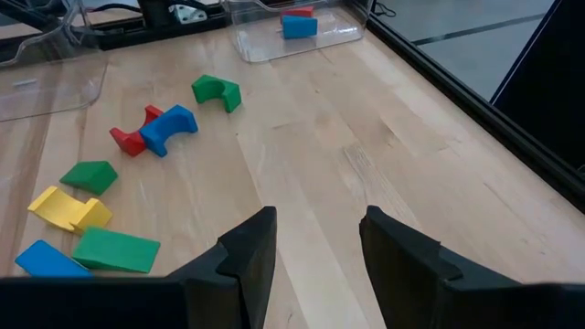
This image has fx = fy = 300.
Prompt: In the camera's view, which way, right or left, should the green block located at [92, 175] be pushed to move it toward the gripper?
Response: Right

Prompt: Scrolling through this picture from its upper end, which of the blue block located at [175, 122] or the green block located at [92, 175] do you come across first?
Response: The blue block

